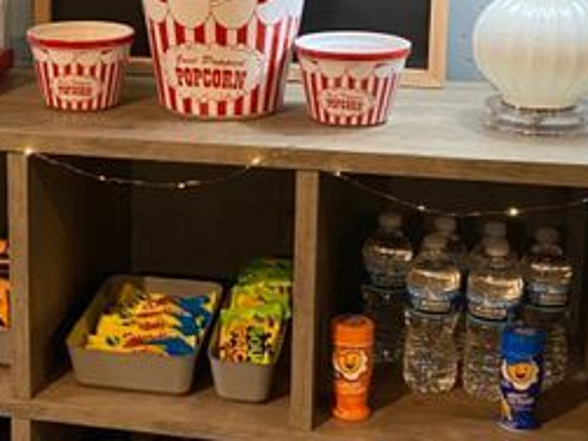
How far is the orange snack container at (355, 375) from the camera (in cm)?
180.4
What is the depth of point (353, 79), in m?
1.74
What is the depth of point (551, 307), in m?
1.87
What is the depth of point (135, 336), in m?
1.88
